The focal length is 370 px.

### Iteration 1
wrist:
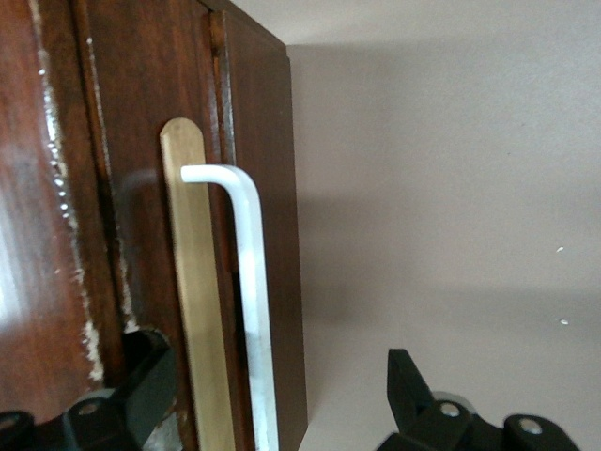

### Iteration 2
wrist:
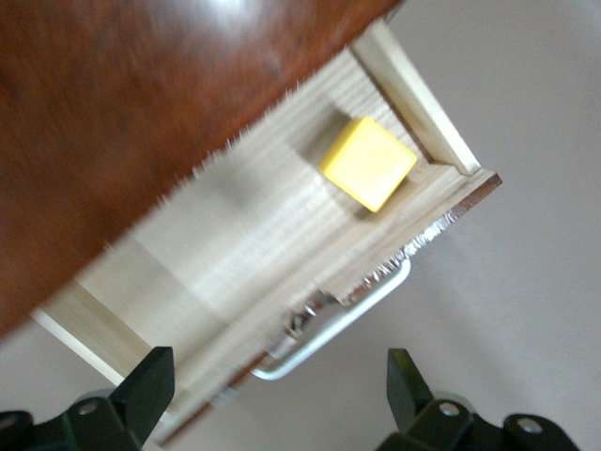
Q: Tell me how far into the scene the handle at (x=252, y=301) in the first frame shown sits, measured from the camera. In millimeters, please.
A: 162 mm
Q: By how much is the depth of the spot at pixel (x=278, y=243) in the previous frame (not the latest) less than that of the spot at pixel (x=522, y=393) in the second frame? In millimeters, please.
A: 235 mm
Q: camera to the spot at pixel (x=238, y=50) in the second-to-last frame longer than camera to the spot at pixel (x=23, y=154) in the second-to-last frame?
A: yes
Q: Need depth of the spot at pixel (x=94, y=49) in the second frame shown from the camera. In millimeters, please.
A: 195 mm
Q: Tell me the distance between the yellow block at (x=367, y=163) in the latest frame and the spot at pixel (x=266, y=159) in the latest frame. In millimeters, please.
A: 87 mm
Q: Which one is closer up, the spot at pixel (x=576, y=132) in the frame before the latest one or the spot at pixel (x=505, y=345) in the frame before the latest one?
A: the spot at pixel (x=576, y=132) in the frame before the latest one
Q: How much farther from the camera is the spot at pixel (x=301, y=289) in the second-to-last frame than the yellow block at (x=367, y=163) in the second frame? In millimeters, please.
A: 70 mm
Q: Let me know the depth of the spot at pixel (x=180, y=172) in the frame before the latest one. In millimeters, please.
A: 158 mm
